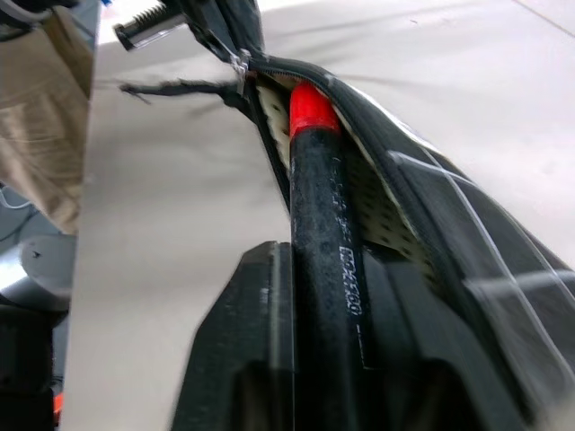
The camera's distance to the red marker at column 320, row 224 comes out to 8 centimetres.
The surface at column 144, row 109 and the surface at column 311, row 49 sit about 15 centimetres from each other.
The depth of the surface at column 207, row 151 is 25 centimetres.
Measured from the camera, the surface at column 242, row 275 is 7 centimetres away.
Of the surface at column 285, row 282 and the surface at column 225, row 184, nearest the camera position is the surface at column 285, row 282.
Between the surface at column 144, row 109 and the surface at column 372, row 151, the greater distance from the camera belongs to the surface at column 144, row 109.
